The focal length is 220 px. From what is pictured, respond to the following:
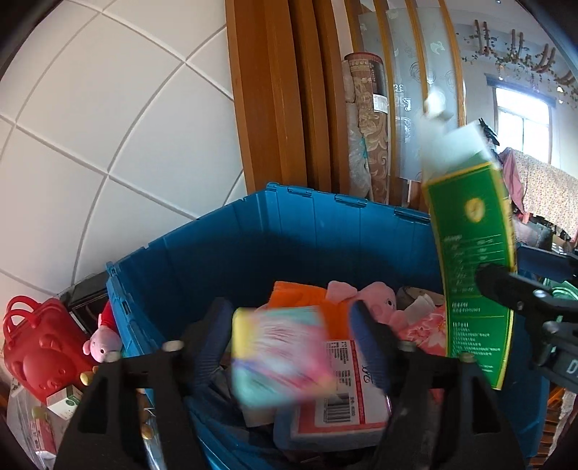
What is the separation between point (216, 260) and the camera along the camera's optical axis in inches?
16.66

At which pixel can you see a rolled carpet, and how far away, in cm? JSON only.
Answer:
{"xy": [365, 127], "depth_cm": 89.1}

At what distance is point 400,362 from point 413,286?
0.317m

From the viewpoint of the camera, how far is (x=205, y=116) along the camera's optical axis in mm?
569

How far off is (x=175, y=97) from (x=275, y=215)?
471 mm

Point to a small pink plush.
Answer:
[101, 344]

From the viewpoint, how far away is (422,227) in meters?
0.287

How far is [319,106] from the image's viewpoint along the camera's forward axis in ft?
2.195

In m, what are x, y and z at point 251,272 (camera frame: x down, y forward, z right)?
(0.064, 0.497, -0.082)

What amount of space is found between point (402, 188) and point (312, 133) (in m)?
0.872

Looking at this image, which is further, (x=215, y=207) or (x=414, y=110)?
(x=414, y=110)

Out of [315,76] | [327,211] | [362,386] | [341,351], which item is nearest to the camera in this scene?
[362,386]

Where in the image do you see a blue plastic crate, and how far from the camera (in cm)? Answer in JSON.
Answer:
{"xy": [289, 235], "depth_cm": 47.4}

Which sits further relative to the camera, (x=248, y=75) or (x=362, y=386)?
(x=248, y=75)

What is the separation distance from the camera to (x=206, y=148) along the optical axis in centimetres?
61.5

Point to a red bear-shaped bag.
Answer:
(40, 347)

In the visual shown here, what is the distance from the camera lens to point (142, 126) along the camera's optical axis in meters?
0.454

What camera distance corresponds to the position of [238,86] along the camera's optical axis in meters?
0.507

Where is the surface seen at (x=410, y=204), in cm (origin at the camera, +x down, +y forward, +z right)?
(-26.6, 133.5, 83.0)

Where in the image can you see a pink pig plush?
[376, 300]

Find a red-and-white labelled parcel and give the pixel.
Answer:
(343, 398)

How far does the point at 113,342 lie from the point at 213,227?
32.5 centimetres

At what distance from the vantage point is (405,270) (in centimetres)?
33.5
